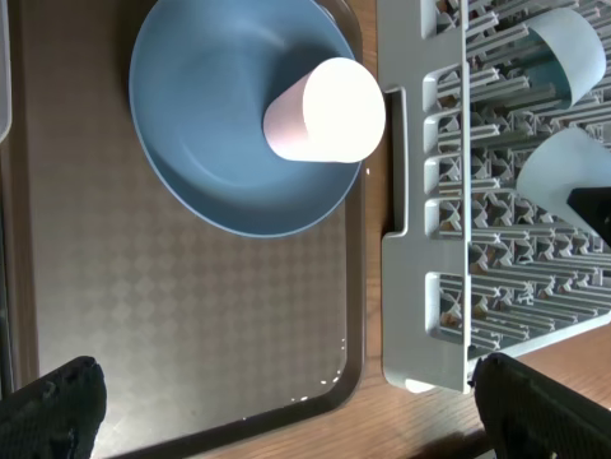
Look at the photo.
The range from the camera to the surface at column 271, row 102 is 36.9 cm.
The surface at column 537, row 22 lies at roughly 46.7 cm from the camera.
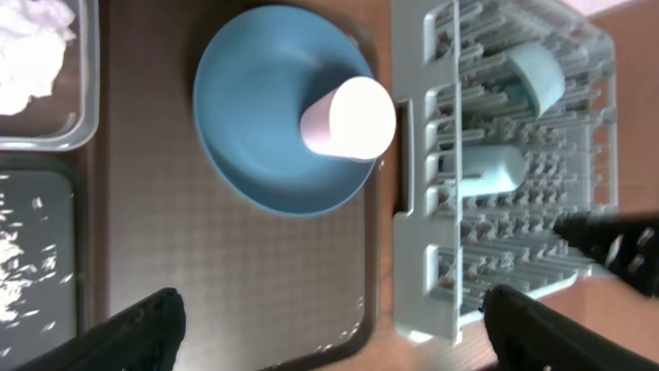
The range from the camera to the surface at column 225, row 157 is 32.5 cm.
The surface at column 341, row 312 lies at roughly 40.7 cm from the camera.
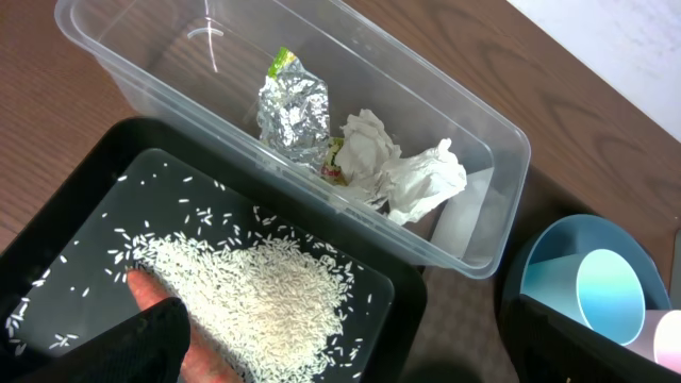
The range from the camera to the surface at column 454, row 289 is 33.4 cm.
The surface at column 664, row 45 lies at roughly 42.7 cm from the camera.
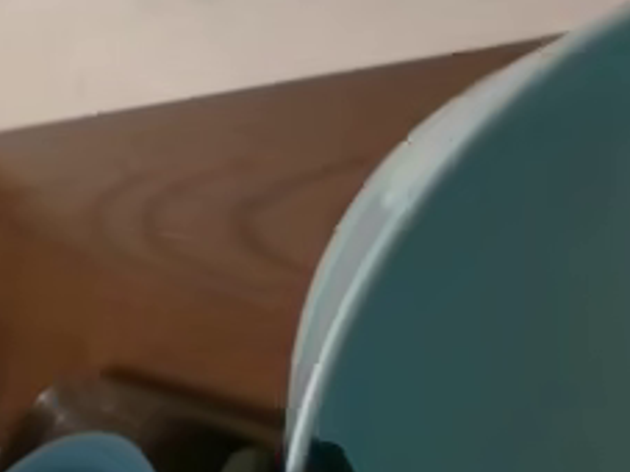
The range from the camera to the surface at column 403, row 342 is 11.5 cm.
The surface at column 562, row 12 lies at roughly 41.2 cm from the camera.
